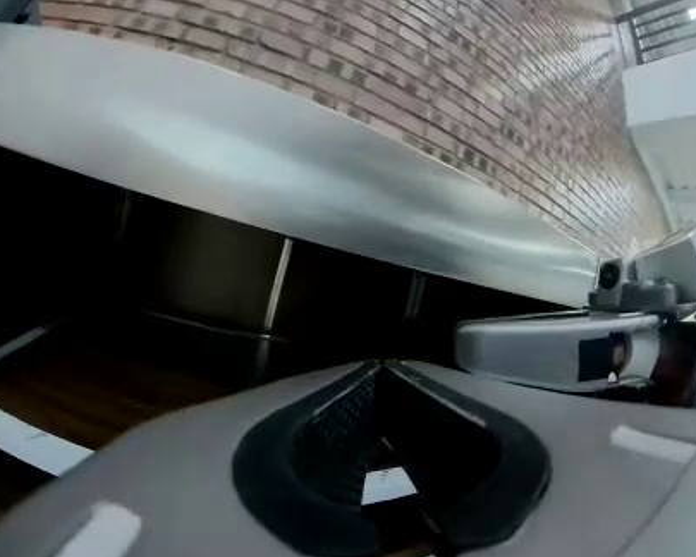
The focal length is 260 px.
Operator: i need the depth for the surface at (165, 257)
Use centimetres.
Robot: 49.7 cm or so.
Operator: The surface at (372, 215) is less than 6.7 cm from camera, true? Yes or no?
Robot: no
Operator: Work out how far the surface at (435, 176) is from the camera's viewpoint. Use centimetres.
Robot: Looks like 16.0 cm.
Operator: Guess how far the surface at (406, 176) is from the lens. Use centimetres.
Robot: Maybe 15.3 cm.
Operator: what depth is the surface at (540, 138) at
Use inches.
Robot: The camera is 33.3 in from the surface at (540, 138).
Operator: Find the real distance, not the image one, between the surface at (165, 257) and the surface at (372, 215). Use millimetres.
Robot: It comes to 527 mm.
